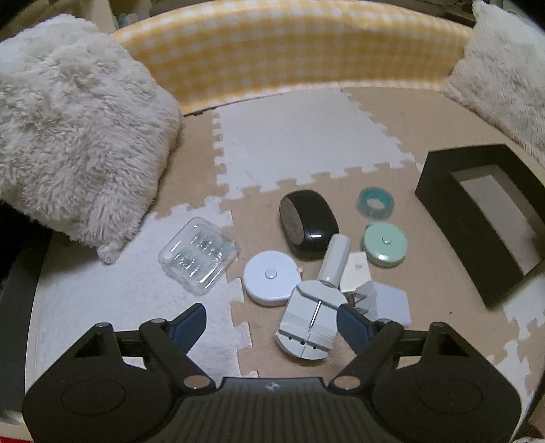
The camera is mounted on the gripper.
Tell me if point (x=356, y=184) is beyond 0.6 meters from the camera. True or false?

False.

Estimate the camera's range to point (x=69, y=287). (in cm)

26.4 centimeters.

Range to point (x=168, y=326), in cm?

10.0 centimeters.

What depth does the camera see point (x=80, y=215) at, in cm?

22.8 centimeters.

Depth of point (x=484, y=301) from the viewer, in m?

0.197 meters.

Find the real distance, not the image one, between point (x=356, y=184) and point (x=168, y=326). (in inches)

11.2 inches.

